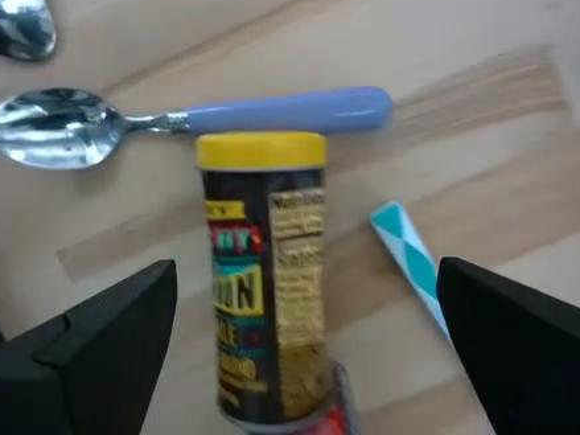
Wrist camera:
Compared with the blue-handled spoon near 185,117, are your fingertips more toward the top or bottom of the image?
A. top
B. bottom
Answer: B. bottom
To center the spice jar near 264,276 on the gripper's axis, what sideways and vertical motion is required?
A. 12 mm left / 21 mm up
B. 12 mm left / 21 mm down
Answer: B. 12 mm left / 21 mm down
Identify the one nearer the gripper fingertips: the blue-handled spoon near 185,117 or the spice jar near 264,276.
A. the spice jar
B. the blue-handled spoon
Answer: A. the spice jar
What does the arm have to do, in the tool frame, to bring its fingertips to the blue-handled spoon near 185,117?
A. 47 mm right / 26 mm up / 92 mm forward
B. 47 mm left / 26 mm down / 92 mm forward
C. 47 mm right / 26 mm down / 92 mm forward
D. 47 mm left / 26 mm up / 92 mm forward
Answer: D. 47 mm left / 26 mm up / 92 mm forward
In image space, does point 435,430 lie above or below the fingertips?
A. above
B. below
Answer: B. below
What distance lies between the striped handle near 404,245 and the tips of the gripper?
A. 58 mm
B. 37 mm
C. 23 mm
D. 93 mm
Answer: D. 93 mm
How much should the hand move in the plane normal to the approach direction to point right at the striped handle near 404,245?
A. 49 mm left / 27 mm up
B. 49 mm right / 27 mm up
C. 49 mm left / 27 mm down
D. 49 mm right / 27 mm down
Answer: D. 49 mm right / 27 mm down
